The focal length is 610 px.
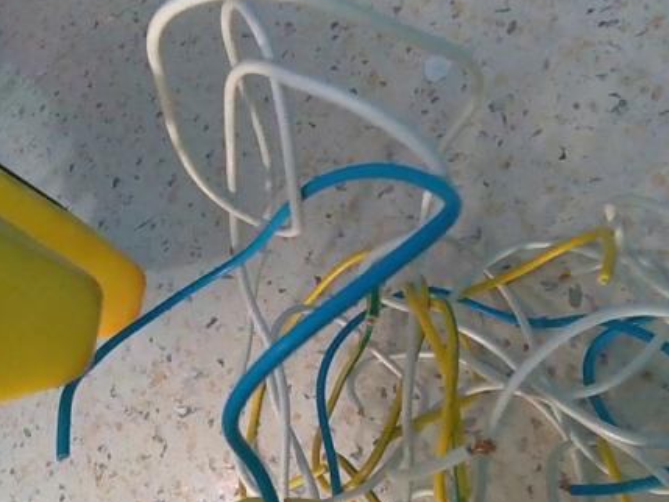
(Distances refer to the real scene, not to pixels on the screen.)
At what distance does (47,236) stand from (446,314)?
0.088 m

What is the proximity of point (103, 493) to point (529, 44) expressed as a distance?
0.561 ft

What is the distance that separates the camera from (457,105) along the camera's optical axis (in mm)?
164

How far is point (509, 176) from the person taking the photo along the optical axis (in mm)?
152

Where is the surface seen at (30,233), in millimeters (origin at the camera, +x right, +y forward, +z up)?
(-66, 127, 4)

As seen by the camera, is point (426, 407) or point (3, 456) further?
point (3, 456)

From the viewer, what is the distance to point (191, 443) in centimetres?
16.5

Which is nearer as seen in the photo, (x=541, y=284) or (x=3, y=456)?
(x=541, y=284)

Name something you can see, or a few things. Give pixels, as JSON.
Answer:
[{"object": "blue cable", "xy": [357, 290]}]

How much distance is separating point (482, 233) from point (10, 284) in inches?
4.28

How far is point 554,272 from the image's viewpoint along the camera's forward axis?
0.140 metres

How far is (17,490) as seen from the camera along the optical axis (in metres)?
0.188

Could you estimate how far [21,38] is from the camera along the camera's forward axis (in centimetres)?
27.5

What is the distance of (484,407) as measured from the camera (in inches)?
5.35

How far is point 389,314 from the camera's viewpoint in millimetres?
153

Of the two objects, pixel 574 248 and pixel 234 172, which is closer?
pixel 574 248

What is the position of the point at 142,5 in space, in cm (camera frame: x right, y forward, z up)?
(-7.5, 24.0, 9.6)

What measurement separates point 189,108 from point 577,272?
13.6 centimetres
